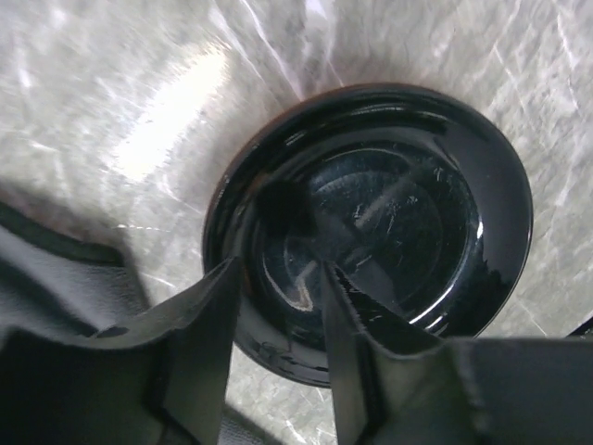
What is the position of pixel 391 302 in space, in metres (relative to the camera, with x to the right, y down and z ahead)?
(0.054, 0.043, 0.203)

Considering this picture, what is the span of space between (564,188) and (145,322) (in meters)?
0.227

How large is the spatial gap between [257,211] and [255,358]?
79 mm

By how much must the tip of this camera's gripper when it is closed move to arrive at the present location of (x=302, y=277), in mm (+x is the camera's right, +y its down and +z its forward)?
(10, 10, 41)

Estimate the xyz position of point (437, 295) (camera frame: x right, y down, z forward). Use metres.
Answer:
(0.081, 0.040, 0.206)

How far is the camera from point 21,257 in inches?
6.66

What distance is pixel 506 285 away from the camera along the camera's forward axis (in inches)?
7.86

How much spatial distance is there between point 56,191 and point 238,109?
0.099 m

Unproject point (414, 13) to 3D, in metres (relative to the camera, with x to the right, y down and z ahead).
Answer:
(0.054, -0.096, 0.163)

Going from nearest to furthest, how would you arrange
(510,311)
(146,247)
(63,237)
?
(63,237) → (146,247) → (510,311)

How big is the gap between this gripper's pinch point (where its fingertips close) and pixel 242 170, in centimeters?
4.9

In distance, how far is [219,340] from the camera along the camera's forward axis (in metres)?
0.105

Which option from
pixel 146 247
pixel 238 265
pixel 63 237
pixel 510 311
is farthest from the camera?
pixel 510 311

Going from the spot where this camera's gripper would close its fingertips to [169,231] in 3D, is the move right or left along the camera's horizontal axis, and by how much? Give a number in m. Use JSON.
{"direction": "left", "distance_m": 0.061}

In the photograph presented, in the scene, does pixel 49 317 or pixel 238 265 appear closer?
pixel 238 265

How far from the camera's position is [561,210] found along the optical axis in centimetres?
20.9

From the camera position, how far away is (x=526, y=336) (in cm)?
24.3

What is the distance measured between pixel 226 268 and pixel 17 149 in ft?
0.410

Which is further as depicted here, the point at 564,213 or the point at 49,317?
the point at 564,213

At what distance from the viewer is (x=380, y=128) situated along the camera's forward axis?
0.167 meters

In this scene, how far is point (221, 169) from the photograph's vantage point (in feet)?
0.595

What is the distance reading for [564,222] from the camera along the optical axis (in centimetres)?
21.2

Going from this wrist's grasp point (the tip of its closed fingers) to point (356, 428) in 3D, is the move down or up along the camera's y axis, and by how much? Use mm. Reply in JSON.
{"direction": "down", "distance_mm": 23}

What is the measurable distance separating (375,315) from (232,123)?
12.1 centimetres

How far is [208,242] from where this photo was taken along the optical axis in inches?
6.91

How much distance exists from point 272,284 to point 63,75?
136 millimetres

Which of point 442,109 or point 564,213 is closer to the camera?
point 442,109
